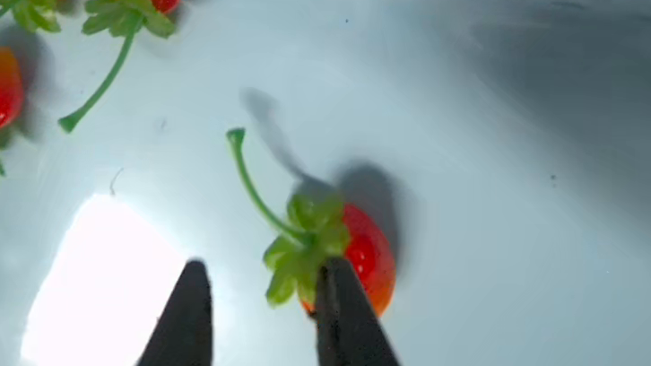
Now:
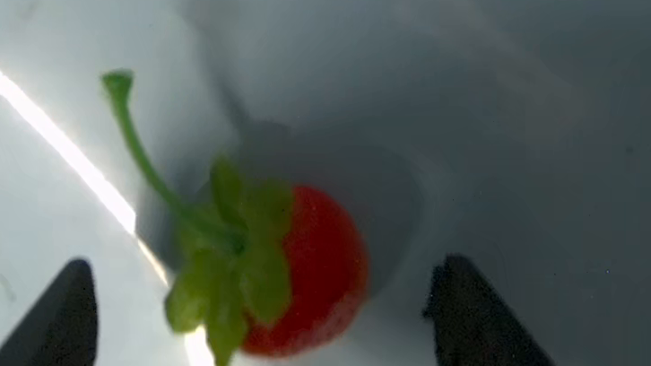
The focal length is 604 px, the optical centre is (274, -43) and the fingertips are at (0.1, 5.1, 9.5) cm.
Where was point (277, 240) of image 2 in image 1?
[335, 236]
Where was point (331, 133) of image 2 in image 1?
[353, 176]
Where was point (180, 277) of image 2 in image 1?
[277, 265]
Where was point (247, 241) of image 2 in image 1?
[317, 238]
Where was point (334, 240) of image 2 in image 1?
[367, 233]
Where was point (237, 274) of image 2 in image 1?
[311, 259]
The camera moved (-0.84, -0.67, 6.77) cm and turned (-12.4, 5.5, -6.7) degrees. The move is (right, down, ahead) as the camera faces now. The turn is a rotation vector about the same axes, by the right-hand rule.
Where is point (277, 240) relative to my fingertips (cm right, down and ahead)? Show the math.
Same point in image 1: (335, 236)
Lens distortion: small, but non-square pixels can throw off triangulation
Depth by eye ≈ 9.0 cm
Right of the camera ≈ 0.0 cm
Down from the camera ≈ 3.9 cm
Offset = (right, down, depth) - fingertips = (0.0, 3.9, 9.0) - (0.1, 5.1, 9.5) = (-0.1, -1.2, -0.5) cm
Between the fingers? maybe
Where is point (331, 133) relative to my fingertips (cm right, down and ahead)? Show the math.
Same point in image 1: (353, 176)
Lens distortion: small, but non-square pixels can throw off triangulation
Depth by eye ≈ 10.5 cm
Right of the camera ≈ 1.0 cm
Down from the camera ≈ 2.9 cm
Offset = (right, down, depth) - fingertips = (1.0, 2.9, 10.5) - (0.1, 5.1, 9.5) = (0.9, -2.2, 1.0) cm
Between the fingers? no
